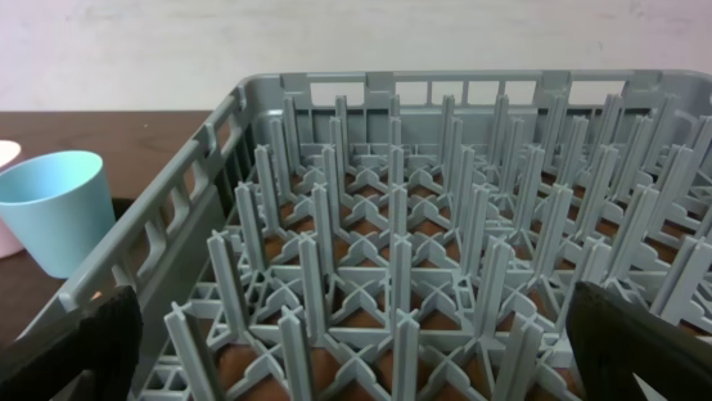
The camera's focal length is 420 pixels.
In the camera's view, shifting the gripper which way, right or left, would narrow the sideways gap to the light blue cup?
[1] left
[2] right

[1]

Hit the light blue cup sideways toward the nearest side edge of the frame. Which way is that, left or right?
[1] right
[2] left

[2]

